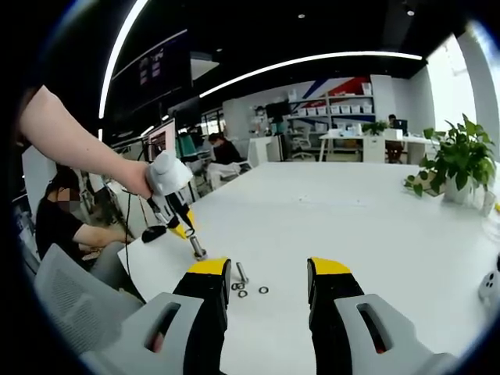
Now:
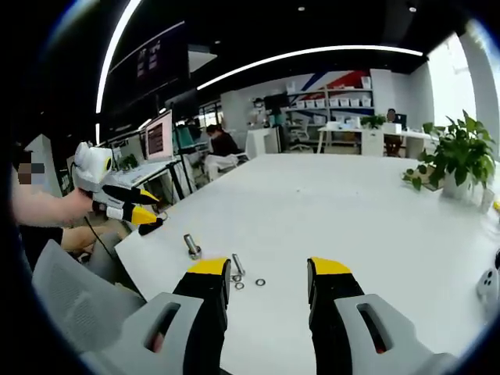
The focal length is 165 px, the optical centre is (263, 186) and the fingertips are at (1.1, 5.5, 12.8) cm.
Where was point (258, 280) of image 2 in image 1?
[261, 288]
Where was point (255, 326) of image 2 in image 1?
[258, 332]
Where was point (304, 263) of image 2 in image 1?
[304, 265]
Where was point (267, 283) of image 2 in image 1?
[270, 290]
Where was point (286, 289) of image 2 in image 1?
[288, 296]
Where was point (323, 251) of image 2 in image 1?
[324, 254]
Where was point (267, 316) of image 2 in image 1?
[270, 323]
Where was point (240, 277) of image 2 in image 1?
[243, 285]
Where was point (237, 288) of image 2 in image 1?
[241, 296]
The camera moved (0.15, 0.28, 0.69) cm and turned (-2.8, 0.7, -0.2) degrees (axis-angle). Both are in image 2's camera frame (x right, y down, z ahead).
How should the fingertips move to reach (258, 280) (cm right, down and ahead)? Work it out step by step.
In image 1: (261, 288)
Lens distortion: too large to triangulate
Estimated depth ≈ 28.7 cm
Right of the camera ≈ -1.0 cm
Down from the camera ≈ 18.5 cm
From the fingertips = (right, down, depth) - fingertips = (-1.0, 18.5, 28.7) - (1.1, 5.5, 12.8) = (-2.1, 13.0, 15.9) cm
Between the fingers? no
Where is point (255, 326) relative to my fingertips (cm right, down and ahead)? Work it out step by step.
In image 1: (258, 332)
Lens distortion: too large to triangulate
Estimated depth ≈ 19.5 cm
Right of the camera ≈ -1.2 cm
Down from the camera ≈ 22.5 cm
From the fingertips = (right, down, depth) - fingertips = (-1.2, 22.5, 19.5) - (1.1, 5.5, 12.8) = (-2.3, 17.0, 6.7) cm
Between the fingers? no
